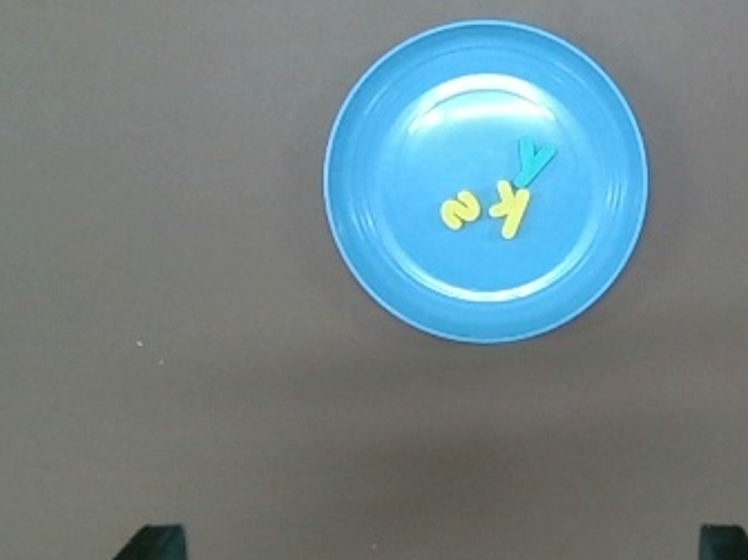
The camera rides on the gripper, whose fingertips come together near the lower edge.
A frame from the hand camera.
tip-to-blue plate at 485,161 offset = 0 centimeters right, 6 centimeters up and 39 centimeters forward
